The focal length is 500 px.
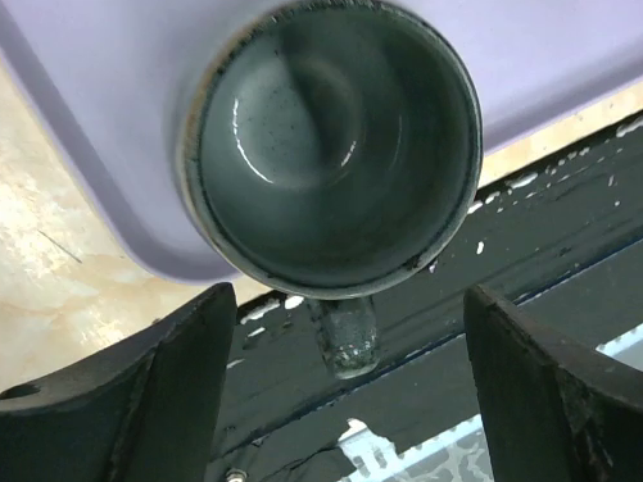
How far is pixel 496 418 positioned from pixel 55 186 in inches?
7.05

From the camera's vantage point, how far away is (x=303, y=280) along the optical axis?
0.451ft

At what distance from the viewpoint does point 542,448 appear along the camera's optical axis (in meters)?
0.087

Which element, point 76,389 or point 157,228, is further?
point 157,228

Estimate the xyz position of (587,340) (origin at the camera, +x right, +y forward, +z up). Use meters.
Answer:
(0.148, 0.272, -0.055)

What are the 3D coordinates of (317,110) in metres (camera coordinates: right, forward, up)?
(-0.001, 0.196, 0.051)

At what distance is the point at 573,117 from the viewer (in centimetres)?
23.4

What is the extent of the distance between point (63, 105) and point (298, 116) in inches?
3.43

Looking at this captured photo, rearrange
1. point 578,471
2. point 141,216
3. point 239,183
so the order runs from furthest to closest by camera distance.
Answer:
point 141,216 → point 239,183 → point 578,471

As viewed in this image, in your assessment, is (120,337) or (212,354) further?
(120,337)

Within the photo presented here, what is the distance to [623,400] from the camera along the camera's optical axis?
63 millimetres

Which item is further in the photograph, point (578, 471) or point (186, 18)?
point (186, 18)

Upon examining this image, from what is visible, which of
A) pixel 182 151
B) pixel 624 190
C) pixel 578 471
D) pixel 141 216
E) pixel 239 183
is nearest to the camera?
pixel 578 471

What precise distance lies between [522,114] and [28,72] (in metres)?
0.202

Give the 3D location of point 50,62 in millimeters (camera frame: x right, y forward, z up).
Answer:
(-98, 183, 65)

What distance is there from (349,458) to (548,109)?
20.2cm

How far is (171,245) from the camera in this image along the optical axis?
0.213 metres

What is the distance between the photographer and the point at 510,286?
254mm

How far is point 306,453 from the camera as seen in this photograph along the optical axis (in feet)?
0.849

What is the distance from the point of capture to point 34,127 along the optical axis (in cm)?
19.2

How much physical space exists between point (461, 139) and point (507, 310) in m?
0.051

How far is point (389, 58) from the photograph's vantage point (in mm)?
152

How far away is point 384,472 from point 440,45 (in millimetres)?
231
